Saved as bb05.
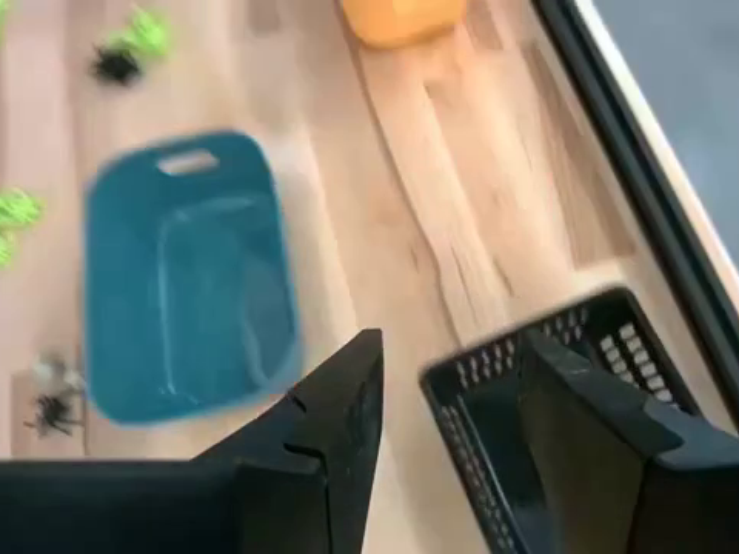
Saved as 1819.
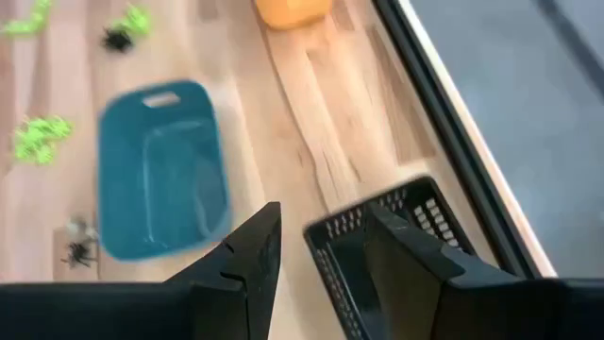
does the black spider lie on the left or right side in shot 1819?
left
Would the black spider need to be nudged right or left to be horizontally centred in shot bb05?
right
